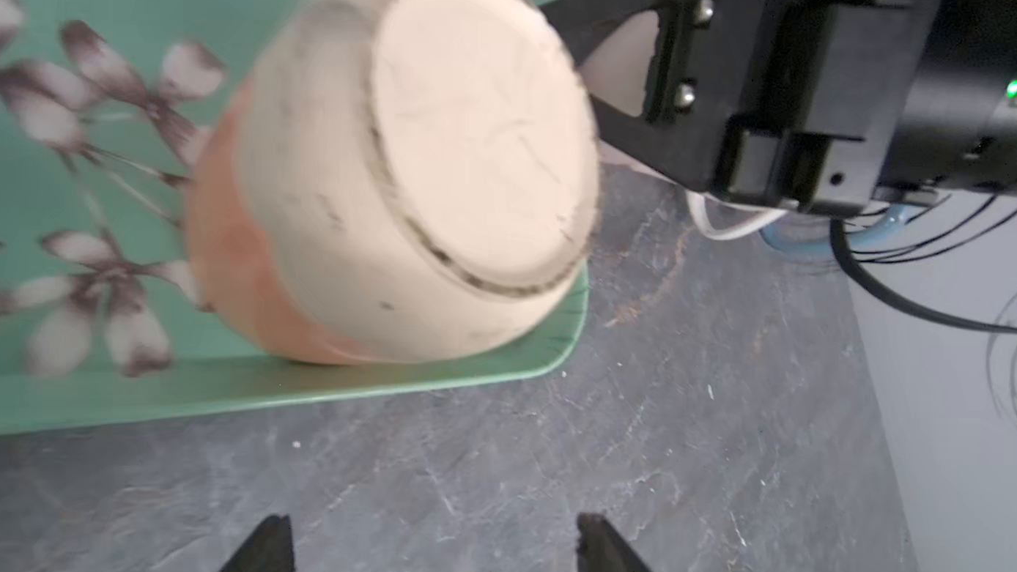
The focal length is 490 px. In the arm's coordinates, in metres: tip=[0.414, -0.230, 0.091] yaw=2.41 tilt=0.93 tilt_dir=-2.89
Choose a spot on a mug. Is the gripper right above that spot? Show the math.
Mug: at (394, 188)
Spot straight below the gripper: (284, 478)
Offset right in the image ≈ -0.021 m (measured parallel to the ground, though from here the point appears right of the landing spot)
Offset up in the image ≈ 0.056 m
Image right, in the arm's axes = (cos(yaw), sin(yaw)) = (cos(2.41), sin(2.41)) = (-0.744, 0.668)
Image up, in the arm's axes = (-sin(yaw), cos(yaw)) = (-0.668, -0.744)
Move = offset right × image right + offset up × image up = -0.021 × (-0.744, 0.668) + 0.056 × (-0.668, -0.744) = (-0.022, -0.056) m
New position = tip + move = (0.414, -0.230) + (-0.022, -0.056) = (0.392, -0.286) m
Length of the move = √((-0.022)² + (-0.056)²) = 0.060 m
Lined up (within 0.02 m)? 0.060 ≥ 0.02, so no
